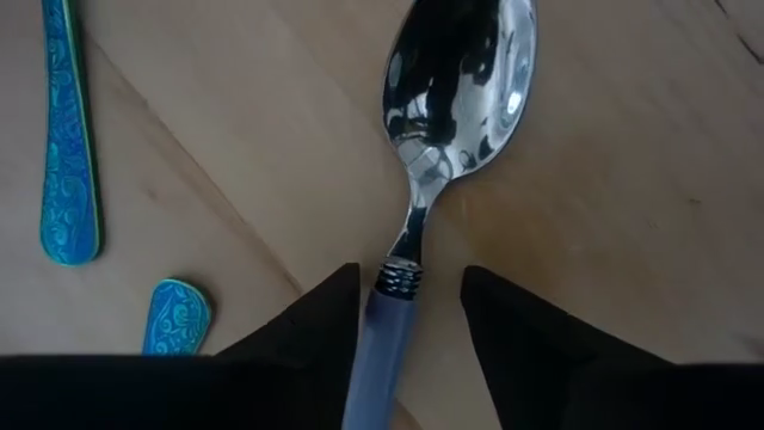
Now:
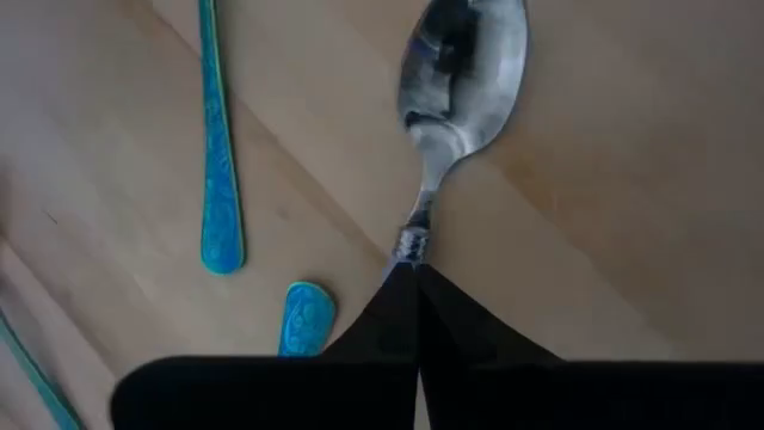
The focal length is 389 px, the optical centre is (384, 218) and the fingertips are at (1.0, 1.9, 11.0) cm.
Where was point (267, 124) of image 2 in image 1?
[138, 88]
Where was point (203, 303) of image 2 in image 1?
[42, 300]
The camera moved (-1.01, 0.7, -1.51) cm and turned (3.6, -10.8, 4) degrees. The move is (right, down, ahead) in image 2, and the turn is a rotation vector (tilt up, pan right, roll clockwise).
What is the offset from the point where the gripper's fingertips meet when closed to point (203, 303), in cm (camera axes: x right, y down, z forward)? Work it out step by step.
In image 1: (42, 300)
Lens distortion: small
Without the rotation = (42, 300) rotated by (-3.6, 10.8, -4) degrees = (157, 332)
Parallax in x = 157 - 203 = -46 px
Pixels from centre = 157 - 384 = -227 px
Depth = (focal length × move right - pixels from centre × move ahead) / parallax = (389 × (-1.01) - (-227) × (-1.51)) / (-46) = (-392.89 - 342.77) / (-46) = -735.66 / (-46) = 16.0 cm
Right of the camera = (x - centre x) × depth / focal length = (203 - 384) × 16.0 / 389 = -7.4 cm
Down from the camera = (y - centre y) × depth / focal length = (303 - 218) × 16.0 / 389 = 3.5 cm
From the fingertips = (right, down, depth) - fingertips = (-7.4, 3.5, 16.0) - (1.0, 1.9, 11.0) = (-8.4, 1.6, 5.0) cm
Between the fingers? no
